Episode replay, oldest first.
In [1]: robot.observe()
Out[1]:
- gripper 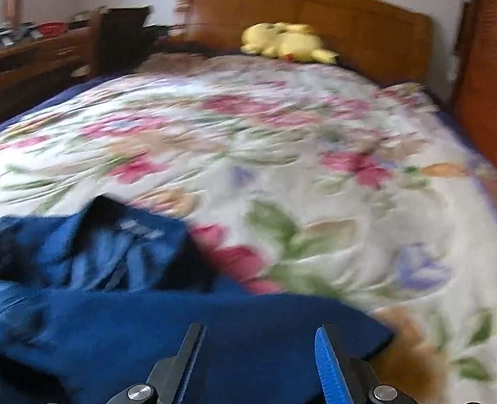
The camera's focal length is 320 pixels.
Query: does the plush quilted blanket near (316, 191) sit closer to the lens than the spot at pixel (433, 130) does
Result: Yes
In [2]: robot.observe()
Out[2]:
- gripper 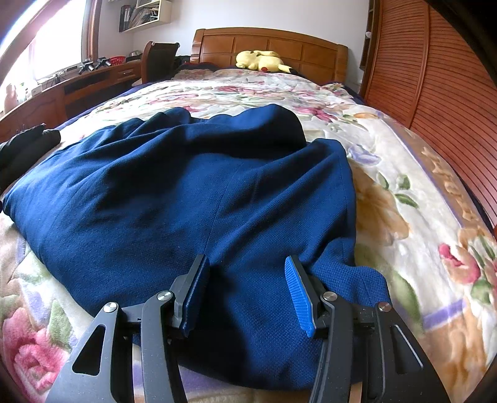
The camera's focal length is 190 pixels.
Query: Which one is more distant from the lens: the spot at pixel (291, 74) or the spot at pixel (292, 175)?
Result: The spot at pixel (291, 74)
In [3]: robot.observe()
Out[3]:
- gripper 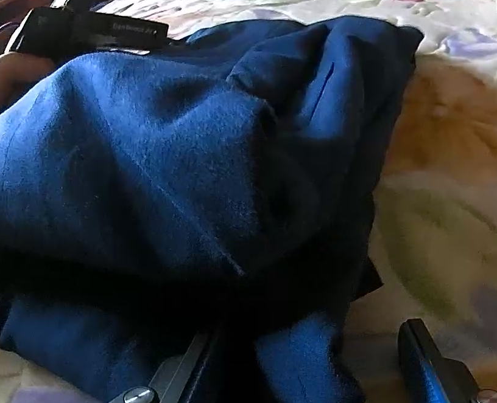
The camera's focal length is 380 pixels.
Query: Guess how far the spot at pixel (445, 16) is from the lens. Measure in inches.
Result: About 13.6 inches
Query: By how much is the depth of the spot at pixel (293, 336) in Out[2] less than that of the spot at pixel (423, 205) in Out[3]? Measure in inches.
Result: 2.5 inches
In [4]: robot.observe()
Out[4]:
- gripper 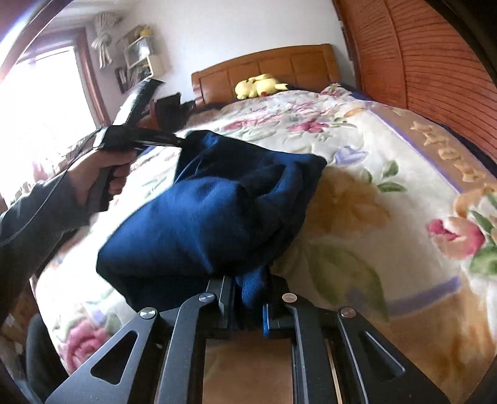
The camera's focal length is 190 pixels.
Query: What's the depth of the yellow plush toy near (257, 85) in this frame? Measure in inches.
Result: About 50.5 inches
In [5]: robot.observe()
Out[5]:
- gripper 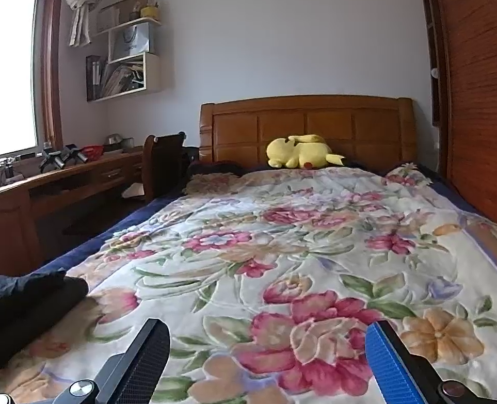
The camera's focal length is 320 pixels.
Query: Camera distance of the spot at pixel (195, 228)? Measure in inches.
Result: About 42.0 inches
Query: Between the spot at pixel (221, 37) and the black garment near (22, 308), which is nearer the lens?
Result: The black garment near (22, 308)
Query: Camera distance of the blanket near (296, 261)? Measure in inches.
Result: About 29.3 inches
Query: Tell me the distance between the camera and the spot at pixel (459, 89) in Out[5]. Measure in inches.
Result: About 50.2 inches
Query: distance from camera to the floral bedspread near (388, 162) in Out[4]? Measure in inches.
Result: About 10.5 inches
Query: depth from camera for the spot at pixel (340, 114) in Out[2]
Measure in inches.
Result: About 21.5 inches
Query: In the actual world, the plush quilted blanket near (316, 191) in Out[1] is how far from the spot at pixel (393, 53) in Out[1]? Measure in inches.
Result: About 54.2 inches
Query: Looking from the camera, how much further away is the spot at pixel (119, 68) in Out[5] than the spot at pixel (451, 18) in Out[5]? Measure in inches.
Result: About 30.6 inches
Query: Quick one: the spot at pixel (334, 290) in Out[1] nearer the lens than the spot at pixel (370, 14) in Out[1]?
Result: Yes
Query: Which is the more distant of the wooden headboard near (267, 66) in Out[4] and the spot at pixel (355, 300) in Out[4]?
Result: The wooden headboard near (267, 66) in Out[4]
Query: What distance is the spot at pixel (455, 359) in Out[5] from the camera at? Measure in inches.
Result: About 13.7 inches
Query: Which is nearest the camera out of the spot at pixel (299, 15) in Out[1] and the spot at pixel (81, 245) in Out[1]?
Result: The spot at pixel (81, 245) in Out[1]
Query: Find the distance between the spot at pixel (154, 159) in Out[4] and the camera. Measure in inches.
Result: About 30.8 inches
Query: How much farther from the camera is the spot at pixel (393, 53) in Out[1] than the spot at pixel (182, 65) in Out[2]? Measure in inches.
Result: 9.3 inches
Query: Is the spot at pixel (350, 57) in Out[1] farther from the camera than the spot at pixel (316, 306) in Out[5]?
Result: Yes
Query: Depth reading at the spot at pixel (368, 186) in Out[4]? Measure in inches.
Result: About 9.7 inches
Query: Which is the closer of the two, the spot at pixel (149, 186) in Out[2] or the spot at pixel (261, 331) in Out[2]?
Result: The spot at pixel (261, 331) in Out[2]
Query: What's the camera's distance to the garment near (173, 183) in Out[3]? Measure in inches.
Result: About 4.0 inches
